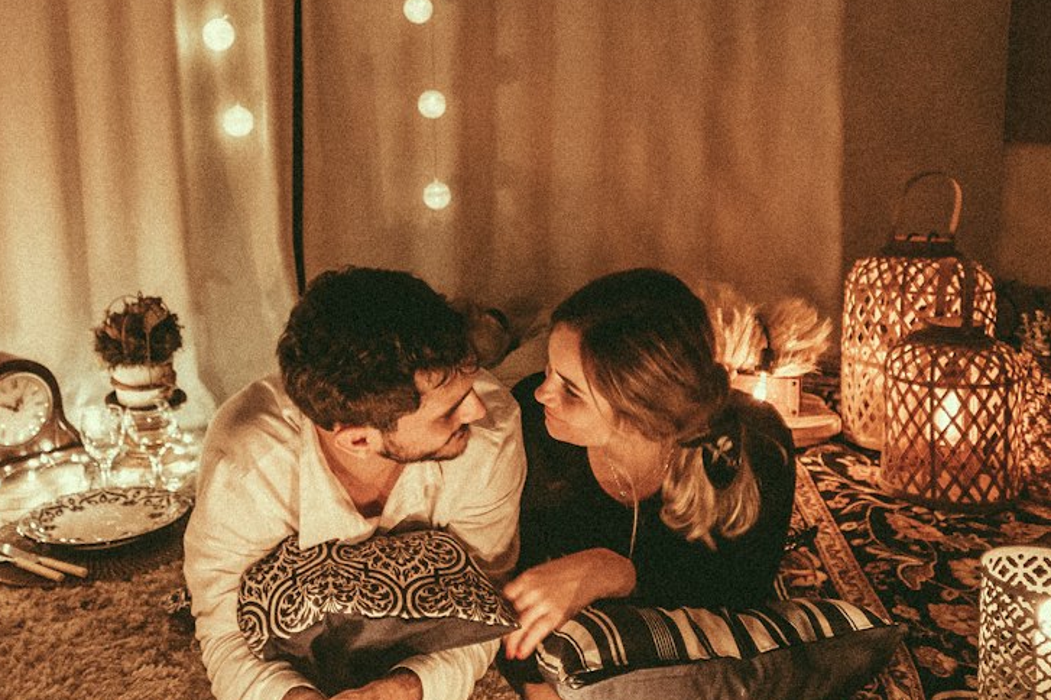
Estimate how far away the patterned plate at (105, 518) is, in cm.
214.6
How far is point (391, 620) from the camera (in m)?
1.508
